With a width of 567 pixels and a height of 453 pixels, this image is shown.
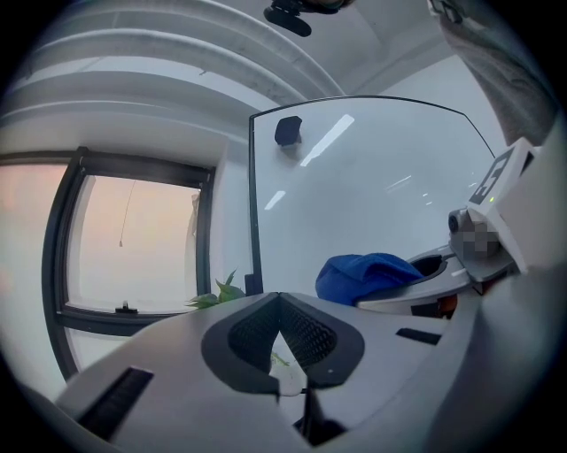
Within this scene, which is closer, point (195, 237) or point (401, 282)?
point (401, 282)

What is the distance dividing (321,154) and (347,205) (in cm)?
15.8

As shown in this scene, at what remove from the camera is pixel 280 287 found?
0.895 ft

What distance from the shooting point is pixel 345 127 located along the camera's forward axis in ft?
1.07

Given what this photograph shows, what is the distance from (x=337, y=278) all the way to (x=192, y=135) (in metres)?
0.82

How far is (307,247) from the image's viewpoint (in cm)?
27.8

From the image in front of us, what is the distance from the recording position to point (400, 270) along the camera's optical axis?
0.09 metres

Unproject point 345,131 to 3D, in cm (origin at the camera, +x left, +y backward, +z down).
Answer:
(-18.5, -32.3, -28.1)

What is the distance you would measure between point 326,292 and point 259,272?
0.18m

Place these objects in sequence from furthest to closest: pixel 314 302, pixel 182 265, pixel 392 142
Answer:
1. pixel 182 265
2. pixel 392 142
3. pixel 314 302

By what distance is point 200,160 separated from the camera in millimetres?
687

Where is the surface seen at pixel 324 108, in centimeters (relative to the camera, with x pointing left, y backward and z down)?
(-14.5, -36.3, -41.2)

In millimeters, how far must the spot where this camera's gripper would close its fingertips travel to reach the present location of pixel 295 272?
170

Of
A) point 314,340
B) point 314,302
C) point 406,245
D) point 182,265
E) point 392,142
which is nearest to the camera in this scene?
point 314,340

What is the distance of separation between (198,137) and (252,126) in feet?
1.15

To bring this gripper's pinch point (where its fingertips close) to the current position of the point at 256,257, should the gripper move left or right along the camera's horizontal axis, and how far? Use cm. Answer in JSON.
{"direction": "left", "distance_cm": 6.8}

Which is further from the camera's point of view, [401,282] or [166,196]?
[166,196]

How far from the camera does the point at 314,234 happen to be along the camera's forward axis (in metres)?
0.28

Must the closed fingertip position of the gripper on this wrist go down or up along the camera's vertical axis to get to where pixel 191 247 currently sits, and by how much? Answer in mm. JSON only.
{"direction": "down", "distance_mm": 60}

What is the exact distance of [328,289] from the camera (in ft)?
0.45

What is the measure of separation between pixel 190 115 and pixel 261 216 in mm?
648

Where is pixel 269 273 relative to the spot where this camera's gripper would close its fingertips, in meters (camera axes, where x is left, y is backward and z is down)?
(0.037, -0.175, 0.051)

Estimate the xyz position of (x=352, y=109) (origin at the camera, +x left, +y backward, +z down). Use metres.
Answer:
(-0.238, -0.340, -0.405)

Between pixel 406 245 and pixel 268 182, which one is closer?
pixel 406 245

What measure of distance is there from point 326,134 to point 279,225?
297 mm

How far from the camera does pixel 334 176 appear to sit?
29.9 centimetres

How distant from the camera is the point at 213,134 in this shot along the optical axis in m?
0.55
